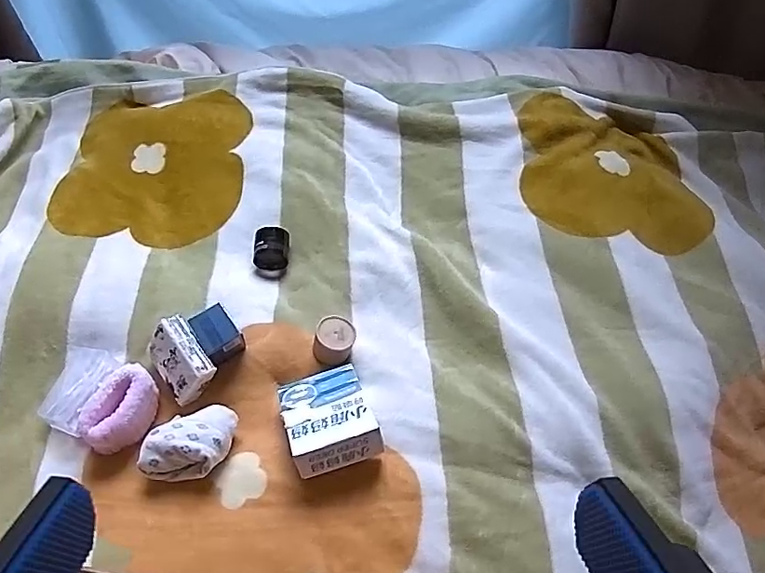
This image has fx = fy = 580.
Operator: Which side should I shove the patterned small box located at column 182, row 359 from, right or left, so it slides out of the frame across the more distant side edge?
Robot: left
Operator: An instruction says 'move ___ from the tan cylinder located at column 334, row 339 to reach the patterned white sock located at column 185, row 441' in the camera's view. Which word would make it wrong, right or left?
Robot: right
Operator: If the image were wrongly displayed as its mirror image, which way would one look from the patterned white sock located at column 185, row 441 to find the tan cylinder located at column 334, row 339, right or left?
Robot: left
